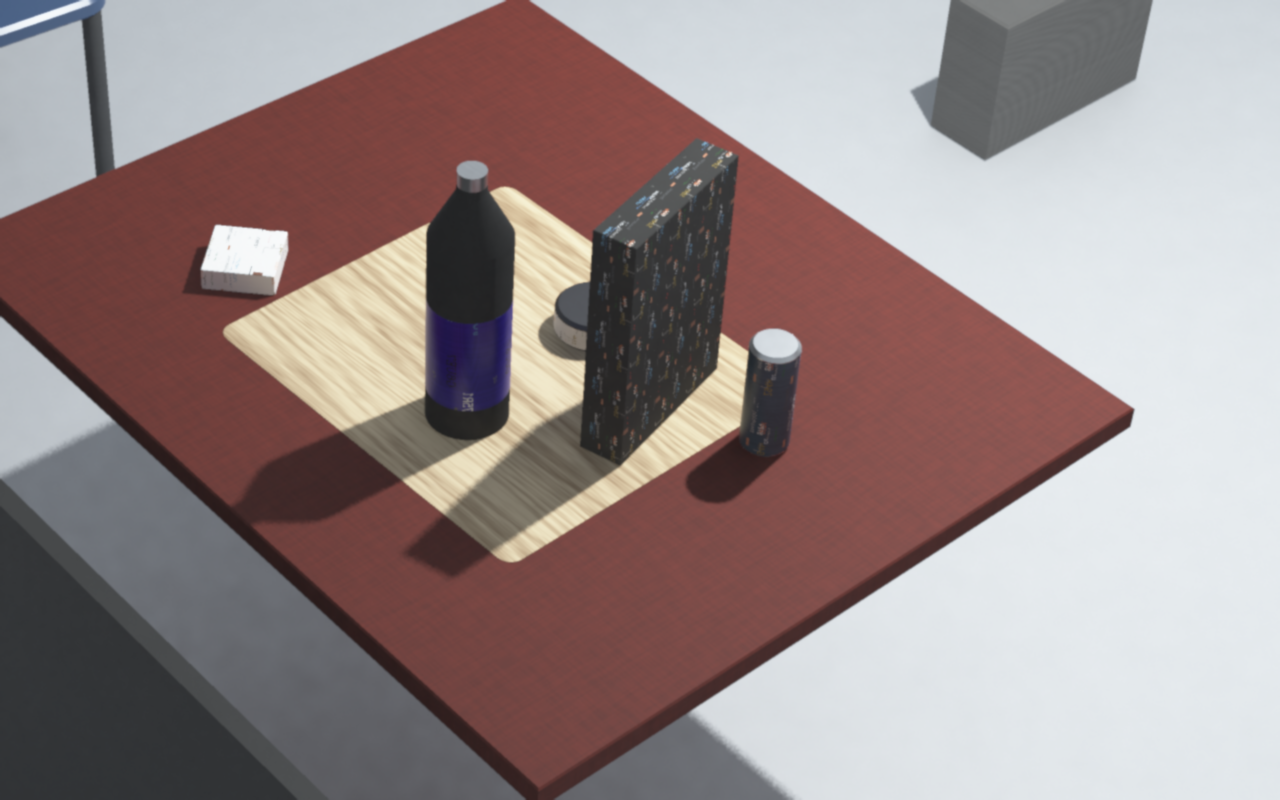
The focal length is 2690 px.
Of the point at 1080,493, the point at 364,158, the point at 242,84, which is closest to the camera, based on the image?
the point at 364,158

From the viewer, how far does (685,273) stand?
2691 mm

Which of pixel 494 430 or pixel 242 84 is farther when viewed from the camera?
pixel 242 84

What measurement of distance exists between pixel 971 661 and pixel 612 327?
1.031m

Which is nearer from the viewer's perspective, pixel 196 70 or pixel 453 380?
pixel 453 380

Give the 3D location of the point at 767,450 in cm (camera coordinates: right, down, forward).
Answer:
(13.1, 5.2, 276.0)

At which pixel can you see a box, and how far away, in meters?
(244,260), 2.921 meters

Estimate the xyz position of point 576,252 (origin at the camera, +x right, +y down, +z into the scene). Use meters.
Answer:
(-0.071, -0.165, 3.009)

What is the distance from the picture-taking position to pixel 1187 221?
4215 mm

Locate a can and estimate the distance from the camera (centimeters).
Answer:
(769,392), 270.9 centimeters

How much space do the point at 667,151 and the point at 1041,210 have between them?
1.207 m

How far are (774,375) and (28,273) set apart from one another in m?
0.839

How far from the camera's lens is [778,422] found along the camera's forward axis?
8.981 ft

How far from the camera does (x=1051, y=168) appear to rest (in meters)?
4.300

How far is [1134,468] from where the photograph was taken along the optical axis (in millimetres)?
3771

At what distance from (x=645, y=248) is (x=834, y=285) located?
0.463m

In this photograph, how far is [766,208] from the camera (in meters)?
3.092

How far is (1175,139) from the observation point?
14.375 feet

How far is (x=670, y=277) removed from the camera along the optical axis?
266.2 cm
